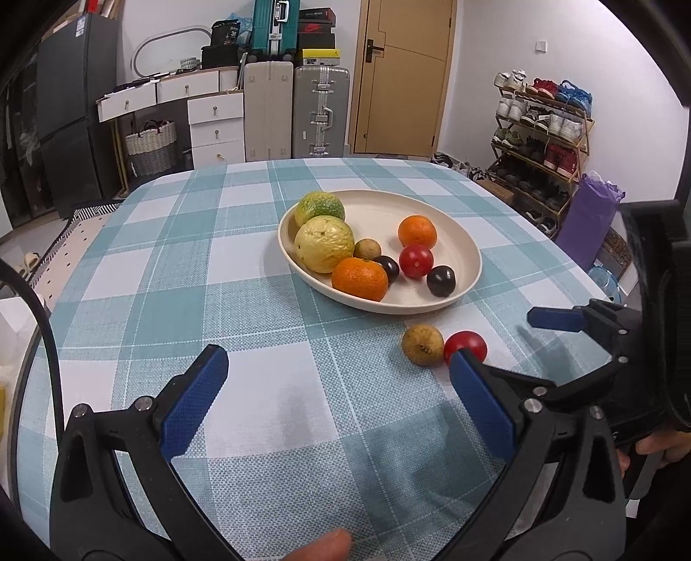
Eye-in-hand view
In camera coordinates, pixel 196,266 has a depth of 26 cm.
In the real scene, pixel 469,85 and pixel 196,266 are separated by 291 cm, point to point.
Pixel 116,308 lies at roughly 20 cm from the camera.
